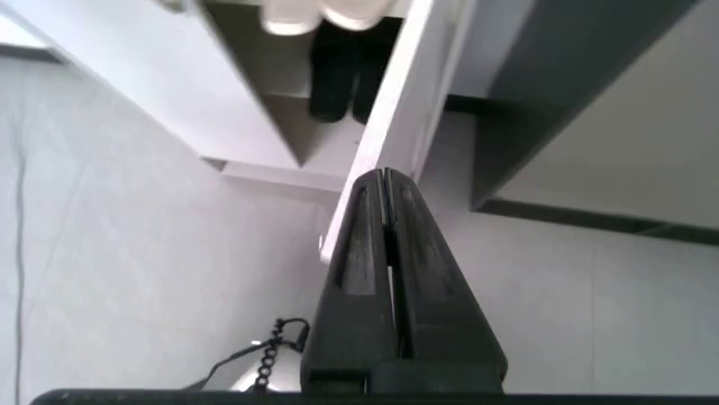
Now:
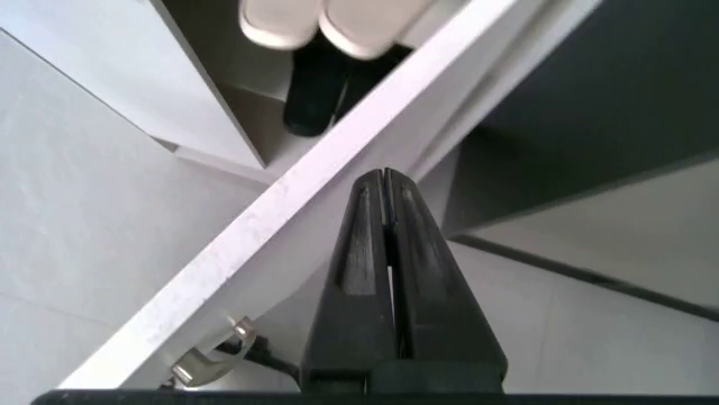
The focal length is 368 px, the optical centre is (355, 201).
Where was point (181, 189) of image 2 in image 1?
[231, 204]
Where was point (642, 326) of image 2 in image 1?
[695, 271]
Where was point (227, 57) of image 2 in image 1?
[257, 71]
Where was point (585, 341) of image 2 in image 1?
[637, 293]
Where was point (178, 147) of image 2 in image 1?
[225, 164]
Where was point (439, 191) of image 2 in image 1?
[463, 169]
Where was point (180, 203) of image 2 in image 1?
[232, 215]
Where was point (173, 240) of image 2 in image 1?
[230, 249]
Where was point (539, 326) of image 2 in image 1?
[585, 284]
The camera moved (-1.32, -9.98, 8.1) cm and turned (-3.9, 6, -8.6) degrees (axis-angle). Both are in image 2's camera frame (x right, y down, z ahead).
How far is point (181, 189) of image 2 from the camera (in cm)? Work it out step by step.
Match in image 1: (231, 204)
Lens distortion: small
Without the rotation = (231, 204) rotated by (3.9, -6, 8.6) degrees = (189, 156)
Disparity in y = 156 - 189 = -33 px
Pixels from centre = 156 - 201 = -45 px
Depth = (focal length · move down - pixels from centre · move ahead) / disparity = (368 · (-9.98) - (-45) · 8.1) / (-33) = (-3672.64 - (-364.5)) / (-33) = -3308.14 / (-33) = 100.2 cm
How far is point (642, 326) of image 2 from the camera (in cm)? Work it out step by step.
Match in image 1: (695, 271)
Lens distortion: too large to triangulate
Depth by eye ≈ 100.3 cm
